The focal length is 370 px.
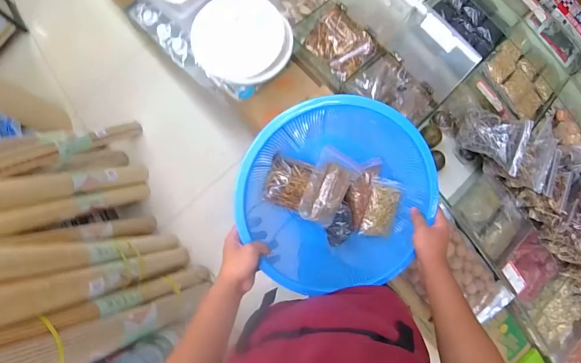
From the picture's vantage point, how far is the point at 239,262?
1.910 feet

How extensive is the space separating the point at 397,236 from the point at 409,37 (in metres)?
0.506

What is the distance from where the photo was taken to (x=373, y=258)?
2.240ft

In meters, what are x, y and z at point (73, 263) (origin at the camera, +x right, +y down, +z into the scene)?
(-0.534, 0.210, 0.785)

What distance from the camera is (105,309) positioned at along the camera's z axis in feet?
2.774

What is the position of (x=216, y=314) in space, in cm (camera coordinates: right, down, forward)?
(-10.7, 20.1, 51.7)

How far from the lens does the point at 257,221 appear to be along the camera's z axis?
689 millimetres

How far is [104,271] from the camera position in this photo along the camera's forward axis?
35.13 inches

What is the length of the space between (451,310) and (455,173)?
53.5 cm

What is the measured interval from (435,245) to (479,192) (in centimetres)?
34.2

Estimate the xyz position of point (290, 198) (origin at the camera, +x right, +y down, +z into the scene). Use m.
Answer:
(0.000, 0.032, 0.686)

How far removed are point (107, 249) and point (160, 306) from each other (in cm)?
25.5

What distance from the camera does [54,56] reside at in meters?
1.913

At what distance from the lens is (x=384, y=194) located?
2.212 ft

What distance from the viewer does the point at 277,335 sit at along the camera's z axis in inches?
18.00

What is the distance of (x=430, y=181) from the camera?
2.024 ft
